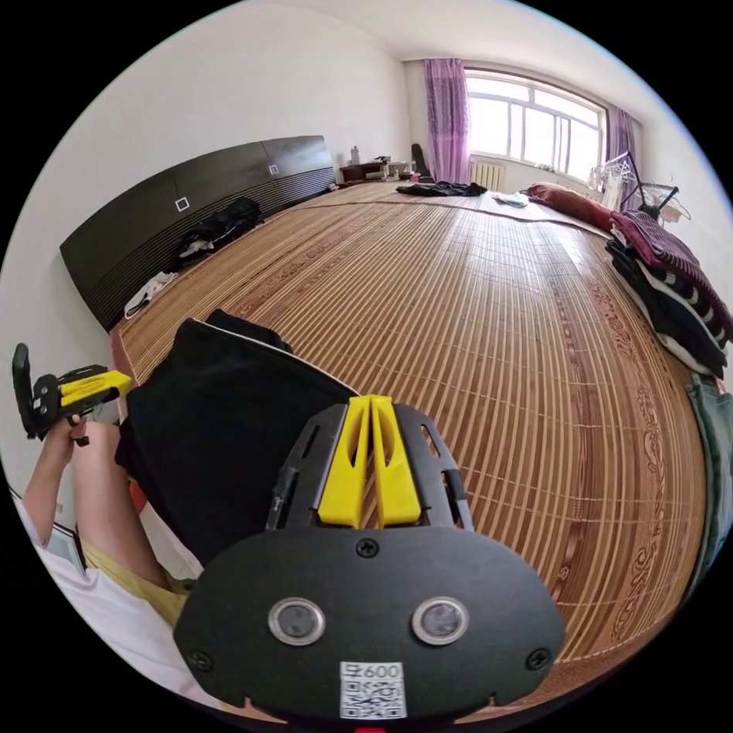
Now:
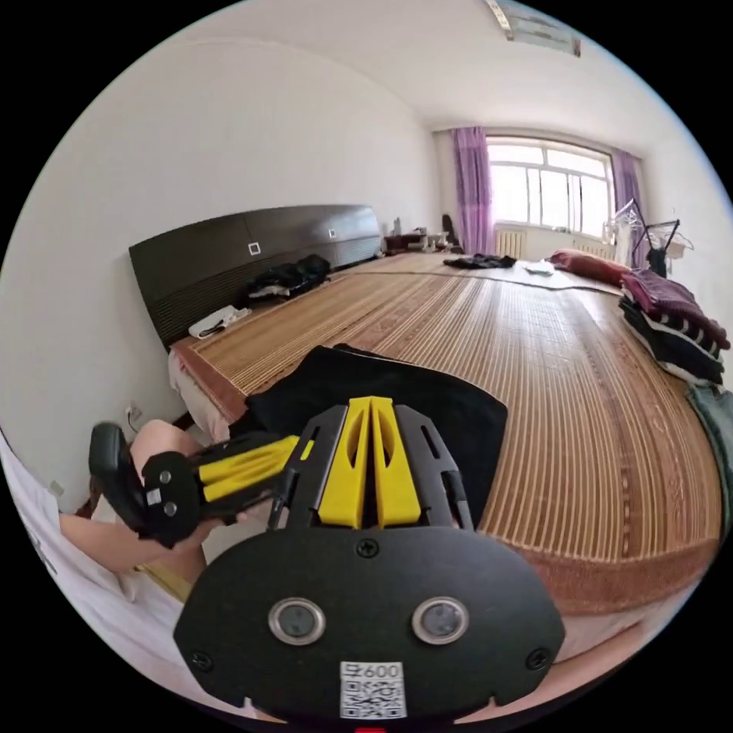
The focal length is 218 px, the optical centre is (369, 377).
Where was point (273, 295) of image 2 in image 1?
[197, 252]
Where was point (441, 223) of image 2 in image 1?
[410, 153]
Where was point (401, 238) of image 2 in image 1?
[360, 168]
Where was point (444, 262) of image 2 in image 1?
[397, 190]
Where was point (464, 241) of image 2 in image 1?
[435, 171]
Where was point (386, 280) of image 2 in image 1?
[321, 213]
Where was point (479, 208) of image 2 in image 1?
[453, 138]
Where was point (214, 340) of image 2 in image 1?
[137, 317]
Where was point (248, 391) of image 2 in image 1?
[141, 379]
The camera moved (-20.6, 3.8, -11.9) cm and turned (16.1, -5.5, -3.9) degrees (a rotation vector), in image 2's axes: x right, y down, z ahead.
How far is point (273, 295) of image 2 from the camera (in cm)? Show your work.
In image 1: (197, 252)
Lens distortion: too large to triangulate
Estimated depth ~ 125.3 cm
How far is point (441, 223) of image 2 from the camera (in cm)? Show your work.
In image 1: (410, 153)
Lens distortion: too large to triangulate
Estimated depth ~ 409.4 cm
